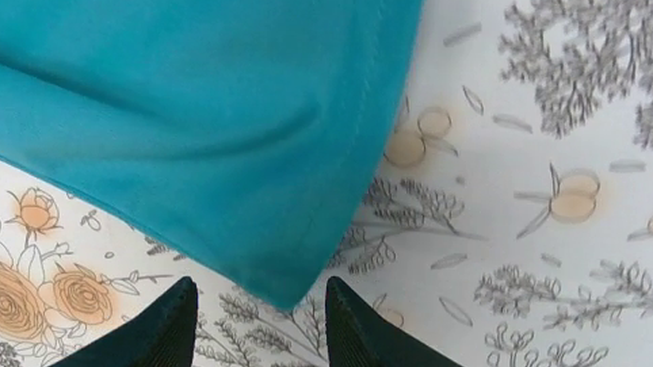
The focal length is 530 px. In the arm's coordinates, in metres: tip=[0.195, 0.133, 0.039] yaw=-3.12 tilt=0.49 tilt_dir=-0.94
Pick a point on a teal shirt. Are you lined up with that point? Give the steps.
Teal shirt: at (187, 58)
Where the gripper would land: (279, 254)
Offset right in the picture ≈ -0.031 m
Offset up in the picture ≈ 0.057 m
Picture right, in the arm's axes = (cos(yaw), sin(yaw)) = (cos(-3.12), sin(-3.12)) = (-1.000, -0.022)
Picture up, in the arm's axes = (-sin(yaw), cos(yaw)) = (0.022, -1.000)
Move = offset right · picture right + offset up · picture up = -0.031 · (-1.000, -0.022) + 0.057 · (0.022, -1.000) = (0.032, -0.056) m
New position = tip + move = (0.195, 0.133) + (0.032, -0.056) = (0.227, 0.077) m
Length of the move = √(0.032² + (-0.056)²) = 0.064 m
Lined up (within 0.02 m)? 0.064 ≥ 0.02, so no
